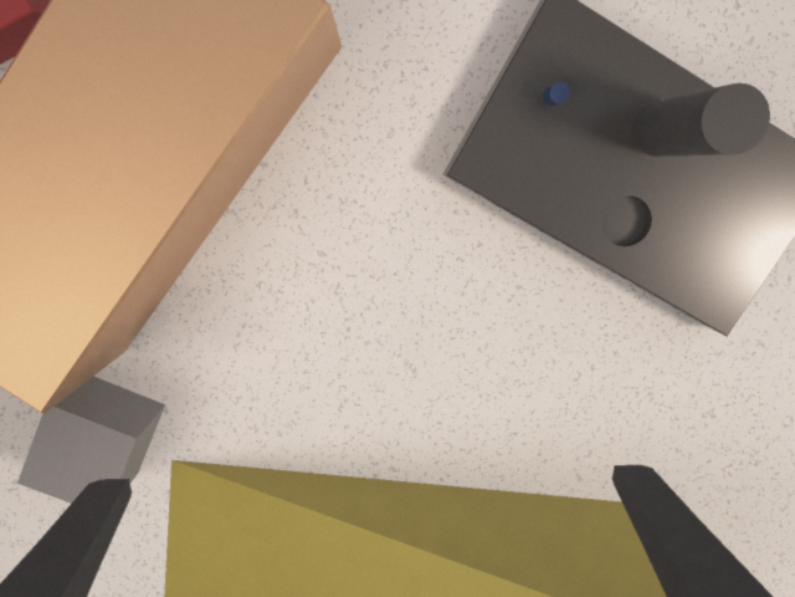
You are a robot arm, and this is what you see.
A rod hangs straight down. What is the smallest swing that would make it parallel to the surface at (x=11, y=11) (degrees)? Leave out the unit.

89

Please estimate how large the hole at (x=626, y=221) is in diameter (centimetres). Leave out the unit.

1.6

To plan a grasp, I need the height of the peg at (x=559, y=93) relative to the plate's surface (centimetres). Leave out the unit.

0.9

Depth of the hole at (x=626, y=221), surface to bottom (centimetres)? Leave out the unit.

0.5

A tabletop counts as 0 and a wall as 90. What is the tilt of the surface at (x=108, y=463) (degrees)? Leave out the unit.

0

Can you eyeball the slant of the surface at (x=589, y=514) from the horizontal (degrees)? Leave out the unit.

90

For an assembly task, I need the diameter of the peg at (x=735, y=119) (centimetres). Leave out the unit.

1.7

